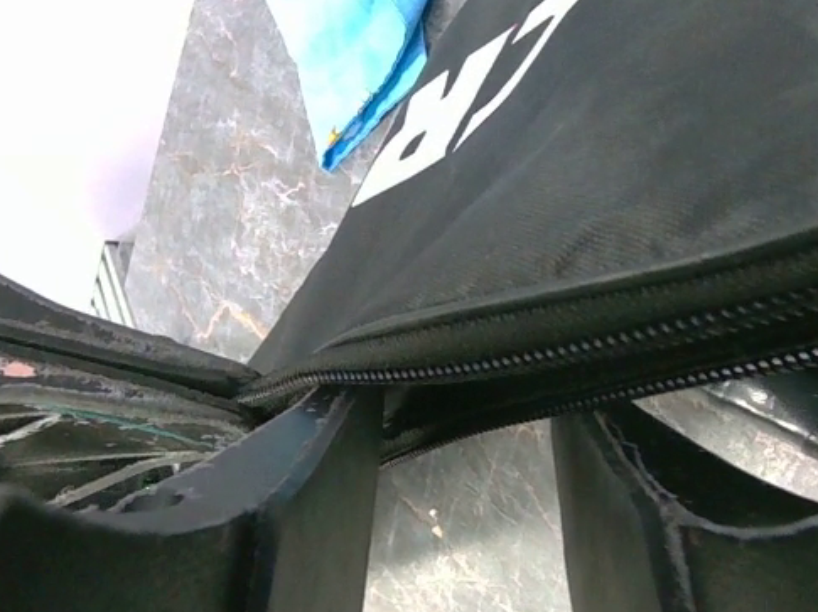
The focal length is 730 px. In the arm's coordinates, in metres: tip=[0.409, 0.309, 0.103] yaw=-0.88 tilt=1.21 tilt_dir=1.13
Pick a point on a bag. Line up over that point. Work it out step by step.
Bag: pixel (788, 137)
Spot straight below the gripper: (709, 362)
Offset right in the picture ≈ 0.076 m
Offset up in the picture ≈ 0.027 m
Picture right, in the arm's axes = (cos(yaw), sin(yaw)) = (cos(-0.88), sin(-0.88)) = (0.637, -0.771)
Picture up, in the arm's axes = (-sin(yaw), cos(yaw)) = (0.771, 0.637)
Move = offset right × picture right + offset up × picture up = 0.076 × (0.637, -0.771) + 0.027 × (0.771, 0.637) = (0.069, -0.041) m
Target = tip + move = (0.409, 0.309) + (0.069, -0.041) = (0.478, 0.268) m
Distance to move = √(0.069² + (-0.041)²) = 0.080 m
Already lined up (within 0.02 m)? 0.080 ≥ 0.02, so no
